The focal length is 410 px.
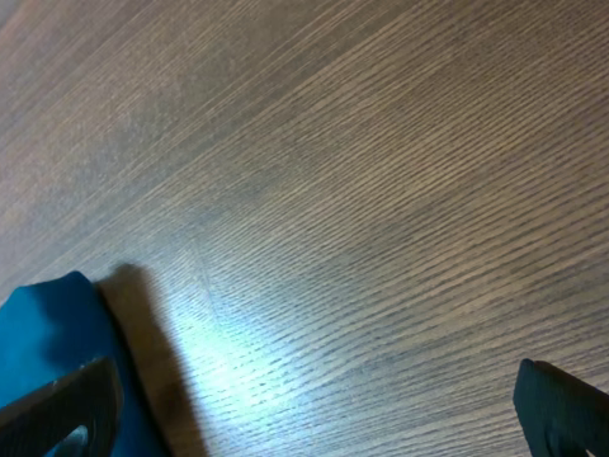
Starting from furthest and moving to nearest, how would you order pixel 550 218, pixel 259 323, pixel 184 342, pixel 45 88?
pixel 45 88
pixel 184 342
pixel 259 323
pixel 550 218

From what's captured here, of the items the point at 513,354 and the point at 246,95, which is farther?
the point at 246,95

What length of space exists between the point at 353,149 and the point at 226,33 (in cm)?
11.4

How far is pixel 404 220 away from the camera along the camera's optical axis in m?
0.181

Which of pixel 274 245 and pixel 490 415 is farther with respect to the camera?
pixel 274 245

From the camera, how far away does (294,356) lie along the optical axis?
200 millimetres

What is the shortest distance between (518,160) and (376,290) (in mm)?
80

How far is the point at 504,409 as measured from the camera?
0.154 metres

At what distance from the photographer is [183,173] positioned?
24.9 centimetres

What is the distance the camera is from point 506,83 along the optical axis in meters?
0.165

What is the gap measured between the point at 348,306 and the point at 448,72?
0.374 feet

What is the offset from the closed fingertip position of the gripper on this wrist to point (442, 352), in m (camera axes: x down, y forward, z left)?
(0.017, 0.072, -0.052)

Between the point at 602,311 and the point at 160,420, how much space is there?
0.227 metres

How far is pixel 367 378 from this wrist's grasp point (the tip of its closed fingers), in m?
0.095

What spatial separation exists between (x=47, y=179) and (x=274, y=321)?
0.733 feet

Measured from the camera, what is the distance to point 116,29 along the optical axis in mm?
295

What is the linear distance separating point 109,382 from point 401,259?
0.124 metres

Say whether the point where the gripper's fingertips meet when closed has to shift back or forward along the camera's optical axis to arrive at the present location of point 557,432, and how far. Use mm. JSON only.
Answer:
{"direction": "back", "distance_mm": 17}

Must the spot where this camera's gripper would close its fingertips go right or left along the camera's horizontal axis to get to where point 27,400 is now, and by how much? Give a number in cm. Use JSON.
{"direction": "left", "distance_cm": 5.3}

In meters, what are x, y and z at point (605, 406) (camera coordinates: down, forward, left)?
(0.030, 0.066, -0.051)

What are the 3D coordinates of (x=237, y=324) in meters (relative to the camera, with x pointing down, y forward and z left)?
(0.050, 0.219, 0.035)

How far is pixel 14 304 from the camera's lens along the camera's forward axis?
0.234 metres

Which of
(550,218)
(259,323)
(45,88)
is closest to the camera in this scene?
(550,218)

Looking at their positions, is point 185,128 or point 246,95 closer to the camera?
point 246,95

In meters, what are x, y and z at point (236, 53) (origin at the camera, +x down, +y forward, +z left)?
(-0.100, 0.238, 0.039)

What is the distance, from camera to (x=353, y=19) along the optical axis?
0.204m

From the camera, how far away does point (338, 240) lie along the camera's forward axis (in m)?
0.195
